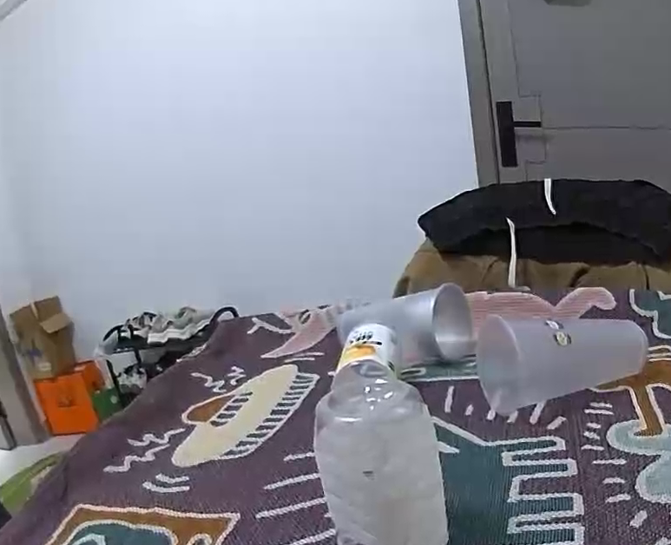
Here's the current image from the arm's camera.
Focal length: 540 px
Query: What distance is there between the surface at column 641, row 17 and the surface at column 459, row 131? Reply in plain English.
Result: 0.79 m or so.
Query: What distance is there between the surface at column 620, row 0 and the surface at column 646, row 46? Reply in plain English.
Result: 0.19 m or so.
Query: What distance is there between the surface at column 284, row 9 and the surface at column 4, row 337? Reply in plain English.
Result: 2.08 m or so.
Query: Report the depth value at the surface at column 284, row 9. Reply in plain English.
Result: Close to 1.89 m.
Query: Say which is more distant from the camera: the surface at column 4, row 337 or the surface at column 646, row 46. Reply in plain English.
Result: The surface at column 4, row 337 is further away.
Query: distance from camera to the surface at column 220, row 200? Reply in plain English.
Result: Roughly 2.14 m from the viewpoint.
Query: Checking: how far is the surface at column 641, row 17 from my camera right now? Reply in plain English.
Result: That's 1.51 m.
